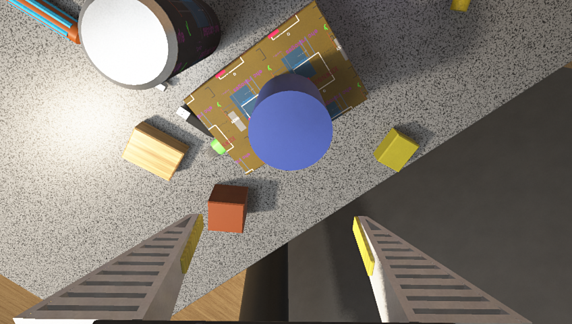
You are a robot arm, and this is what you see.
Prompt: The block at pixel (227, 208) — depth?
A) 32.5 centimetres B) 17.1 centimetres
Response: A) 32.5 centimetres

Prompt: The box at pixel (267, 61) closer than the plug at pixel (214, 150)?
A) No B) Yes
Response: B) Yes

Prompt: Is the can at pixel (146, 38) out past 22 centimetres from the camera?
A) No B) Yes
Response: A) No

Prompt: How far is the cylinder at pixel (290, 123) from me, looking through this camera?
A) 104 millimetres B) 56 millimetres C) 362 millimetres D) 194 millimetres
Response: D) 194 millimetres

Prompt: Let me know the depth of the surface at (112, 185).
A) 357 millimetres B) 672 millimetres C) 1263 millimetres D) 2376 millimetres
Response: A) 357 millimetres

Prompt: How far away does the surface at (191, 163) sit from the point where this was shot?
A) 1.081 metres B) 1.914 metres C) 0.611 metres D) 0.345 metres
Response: D) 0.345 metres

